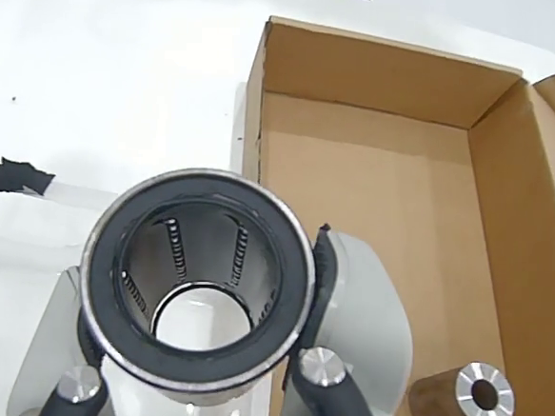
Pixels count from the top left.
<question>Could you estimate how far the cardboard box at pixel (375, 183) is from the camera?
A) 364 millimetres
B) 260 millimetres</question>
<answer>A</answer>
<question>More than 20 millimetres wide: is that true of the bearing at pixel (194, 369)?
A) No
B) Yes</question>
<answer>B</answer>
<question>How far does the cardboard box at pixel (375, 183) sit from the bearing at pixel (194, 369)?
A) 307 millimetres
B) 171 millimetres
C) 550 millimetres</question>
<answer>A</answer>
